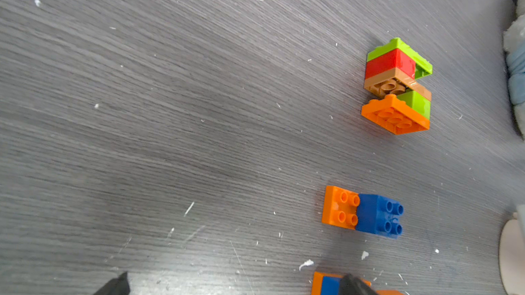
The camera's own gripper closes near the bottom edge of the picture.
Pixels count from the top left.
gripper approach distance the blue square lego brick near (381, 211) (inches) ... 3.7
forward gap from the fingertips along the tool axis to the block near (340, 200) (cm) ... 9.9
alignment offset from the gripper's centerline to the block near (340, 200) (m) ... right by 0.095, down by 0.026
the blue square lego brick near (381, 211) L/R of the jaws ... right
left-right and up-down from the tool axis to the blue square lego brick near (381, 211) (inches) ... right by 5.1, down by 1.3
